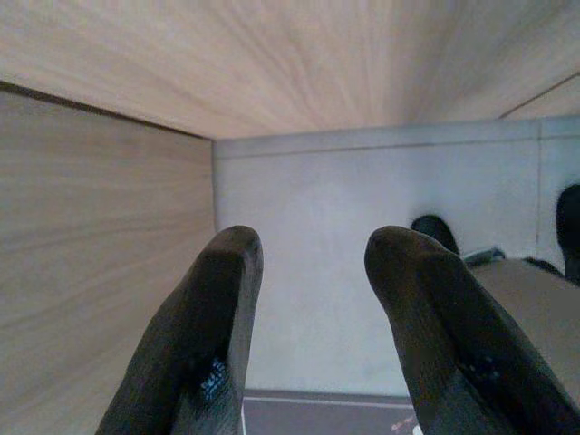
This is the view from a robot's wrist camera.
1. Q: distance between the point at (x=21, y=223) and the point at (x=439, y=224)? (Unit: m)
0.586
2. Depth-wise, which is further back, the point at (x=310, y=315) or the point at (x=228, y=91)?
point at (x=310, y=315)
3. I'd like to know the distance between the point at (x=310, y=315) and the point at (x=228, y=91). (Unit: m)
0.481
